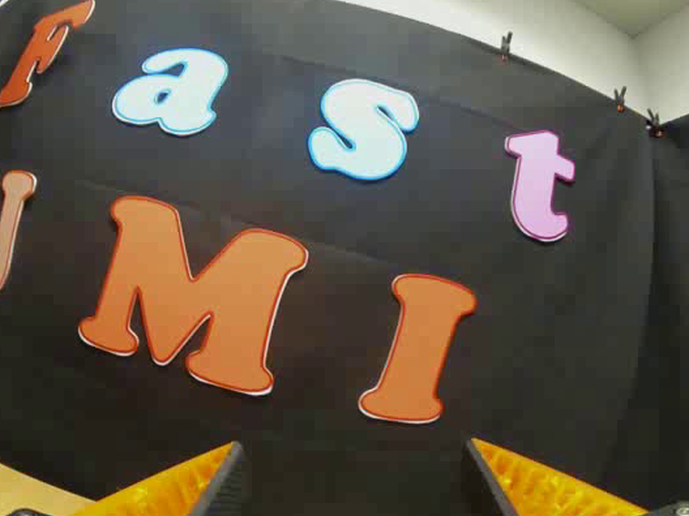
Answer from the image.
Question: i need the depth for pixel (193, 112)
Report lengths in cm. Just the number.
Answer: 68.3

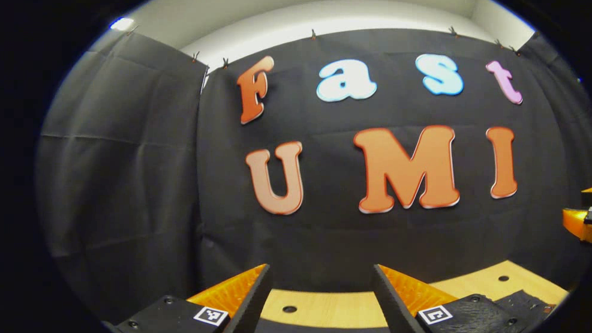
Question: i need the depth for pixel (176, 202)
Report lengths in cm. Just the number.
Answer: 72.5

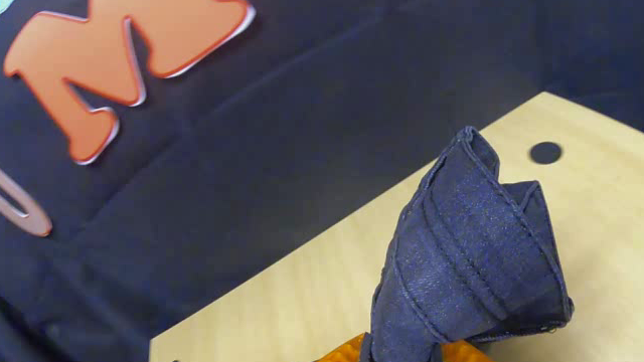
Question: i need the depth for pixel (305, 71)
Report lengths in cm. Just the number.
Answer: 35.2

